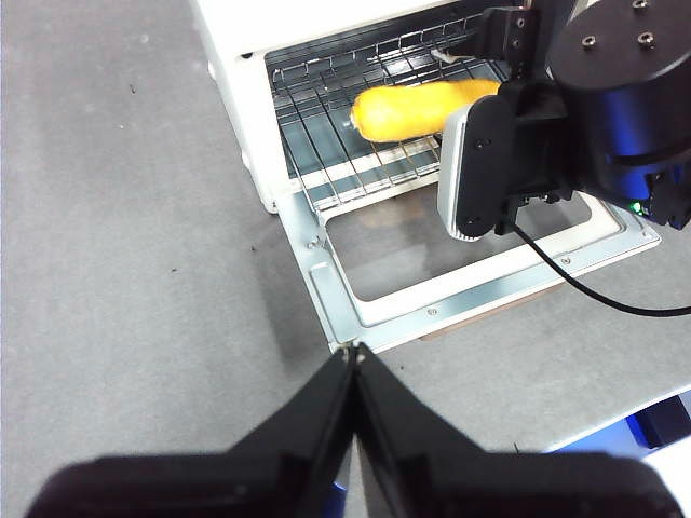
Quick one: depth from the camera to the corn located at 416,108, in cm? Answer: Somewhere near 39.0 cm.
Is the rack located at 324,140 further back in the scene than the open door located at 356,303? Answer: Yep
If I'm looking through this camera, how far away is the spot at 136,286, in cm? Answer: I'd estimate 44.2 cm.
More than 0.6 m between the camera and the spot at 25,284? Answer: Nope
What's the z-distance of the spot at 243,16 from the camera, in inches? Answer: About 11.5 in from the camera.
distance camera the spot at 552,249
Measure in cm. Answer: Around 40.2 cm.
